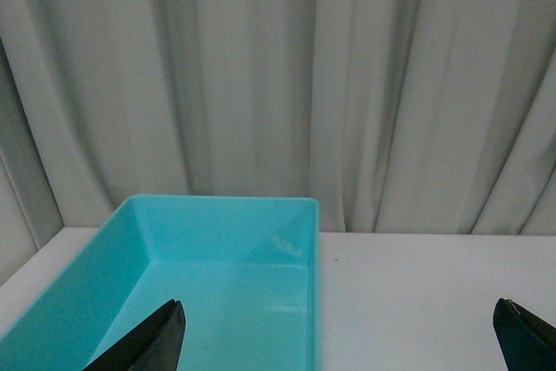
Q: How far must the arm move sideways so the gripper is aligned with the turquoise bin at (222, 302)? No need to be exact. Write numbers in words.
A: left by ten centimetres
Q: How far must you still advance to be level with the turquoise bin at (222, 302)? No need to be exact. Write numbers in words.
A: twenty-seven centimetres
